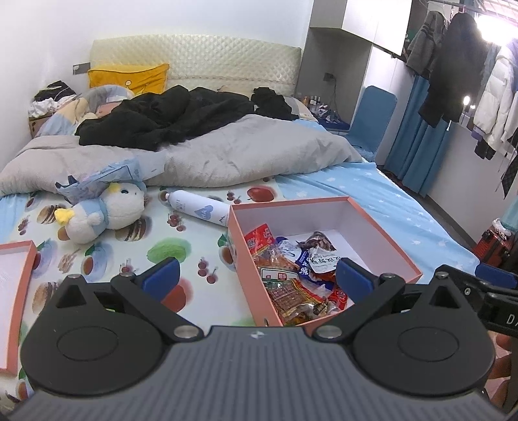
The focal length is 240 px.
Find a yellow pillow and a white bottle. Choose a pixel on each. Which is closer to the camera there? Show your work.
Yellow pillow: at (129, 76), depth ≈ 143.4 cm
White bottle: at (197, 209), depth ≈ 61.8 cm
Compare the depths: 61.8 < 143.4
Closer to the camera: white bottle
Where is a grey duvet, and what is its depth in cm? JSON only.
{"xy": [210, 159], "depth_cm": 79.4}
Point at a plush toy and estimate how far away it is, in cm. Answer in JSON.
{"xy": [107, 212], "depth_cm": 49.6}
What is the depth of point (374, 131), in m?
1.763
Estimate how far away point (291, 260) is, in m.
0.538
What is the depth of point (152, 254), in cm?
51.6
